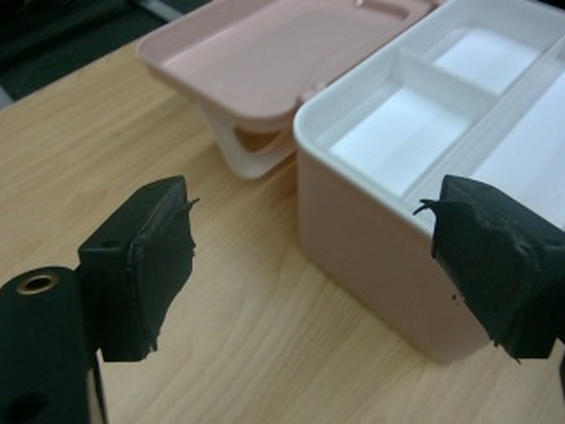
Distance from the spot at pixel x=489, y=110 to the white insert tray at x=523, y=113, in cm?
4.5
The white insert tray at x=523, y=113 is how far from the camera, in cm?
24.4
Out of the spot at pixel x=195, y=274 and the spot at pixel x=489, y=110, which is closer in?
spot at pixel x=489, y=110
